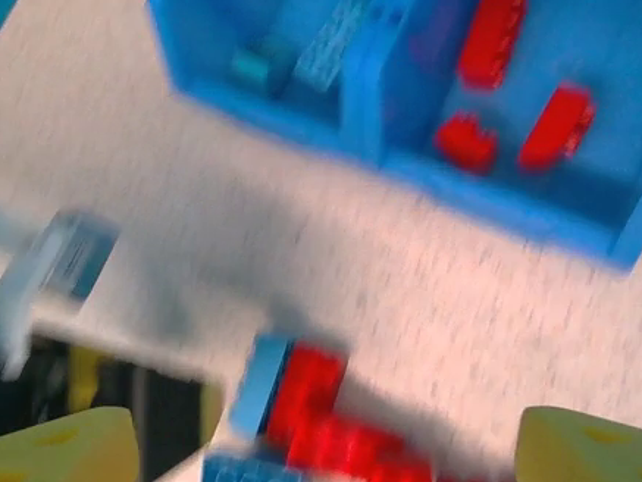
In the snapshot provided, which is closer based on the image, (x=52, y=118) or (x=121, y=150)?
(x=121, y=150)

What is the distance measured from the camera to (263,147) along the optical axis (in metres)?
0.426

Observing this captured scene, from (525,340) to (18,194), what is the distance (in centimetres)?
43.5

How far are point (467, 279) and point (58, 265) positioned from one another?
234mm

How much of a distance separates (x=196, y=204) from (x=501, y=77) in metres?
0.236

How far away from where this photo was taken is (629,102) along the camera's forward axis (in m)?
0.341

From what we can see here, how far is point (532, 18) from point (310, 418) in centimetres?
28.9

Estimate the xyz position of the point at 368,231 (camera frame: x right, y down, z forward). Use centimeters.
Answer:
(3.1, -0.7, 38.7)

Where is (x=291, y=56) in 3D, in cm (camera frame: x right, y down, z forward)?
(-2.2, -13.7, 42.2)

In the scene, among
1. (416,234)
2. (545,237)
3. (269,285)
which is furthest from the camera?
(269,285)

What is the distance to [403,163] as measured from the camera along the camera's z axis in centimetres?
32.7

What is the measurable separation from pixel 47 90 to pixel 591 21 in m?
0.450

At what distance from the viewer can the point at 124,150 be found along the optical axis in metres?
0.473

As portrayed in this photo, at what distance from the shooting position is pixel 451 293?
0.361m

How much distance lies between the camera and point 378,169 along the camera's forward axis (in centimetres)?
33.3

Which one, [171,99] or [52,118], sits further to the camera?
[52,118]

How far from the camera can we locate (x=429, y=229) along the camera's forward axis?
37.2 centimetres

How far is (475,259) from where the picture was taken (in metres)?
0.359

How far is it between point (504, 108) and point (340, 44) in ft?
0.392

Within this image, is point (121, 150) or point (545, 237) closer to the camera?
point (545, 237)

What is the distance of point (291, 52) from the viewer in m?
0.423

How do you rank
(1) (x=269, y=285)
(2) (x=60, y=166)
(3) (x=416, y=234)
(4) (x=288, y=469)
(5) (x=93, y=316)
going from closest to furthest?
(4) (x=288, y=469) < (3) (x=416, y=234) < (1) (x=269, y=285) < (5) (x=93, y=316) < (2) (x=60, y=166)

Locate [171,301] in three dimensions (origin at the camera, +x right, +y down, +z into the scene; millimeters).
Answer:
(-112, 45, 430)
